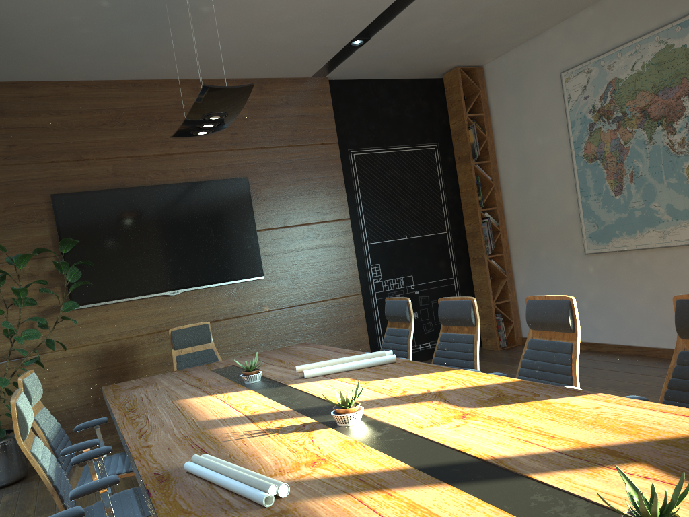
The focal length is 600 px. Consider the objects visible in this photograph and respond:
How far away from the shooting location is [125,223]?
6164 mm

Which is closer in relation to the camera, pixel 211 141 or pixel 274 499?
pixel 274 499

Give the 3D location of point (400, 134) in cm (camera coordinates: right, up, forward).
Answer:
(73, 197, 779)

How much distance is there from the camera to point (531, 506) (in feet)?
5.20

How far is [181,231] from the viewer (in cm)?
640

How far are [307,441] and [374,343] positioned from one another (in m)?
5.13

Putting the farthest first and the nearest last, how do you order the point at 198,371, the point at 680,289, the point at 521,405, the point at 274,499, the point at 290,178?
1. the point at 290,178
2. the point at 680,289
3. the point at 198,371
4. the point at 521,405
5. the point at 274,499

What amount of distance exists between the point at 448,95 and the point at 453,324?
4.58 m

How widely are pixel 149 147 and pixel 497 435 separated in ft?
17.5

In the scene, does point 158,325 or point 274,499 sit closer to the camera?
point 274,499

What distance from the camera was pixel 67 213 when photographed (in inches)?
233

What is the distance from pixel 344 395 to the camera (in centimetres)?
317

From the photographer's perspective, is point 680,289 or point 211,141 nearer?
point 680,289

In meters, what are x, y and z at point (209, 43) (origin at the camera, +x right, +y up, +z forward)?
(-1.28, 2.29, 5.64)

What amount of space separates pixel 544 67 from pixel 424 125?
168 centimetres

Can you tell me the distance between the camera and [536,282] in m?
7.58

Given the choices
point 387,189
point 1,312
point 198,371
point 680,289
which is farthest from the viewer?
point 387,189

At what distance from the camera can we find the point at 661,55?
5603mm

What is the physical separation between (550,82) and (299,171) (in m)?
3.08

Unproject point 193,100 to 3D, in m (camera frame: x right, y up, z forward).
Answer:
(-1.66, 2.04, 6.56)

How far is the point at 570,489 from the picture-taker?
1.64 meters

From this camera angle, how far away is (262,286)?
6.84 meters

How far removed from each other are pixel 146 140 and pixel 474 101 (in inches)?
162
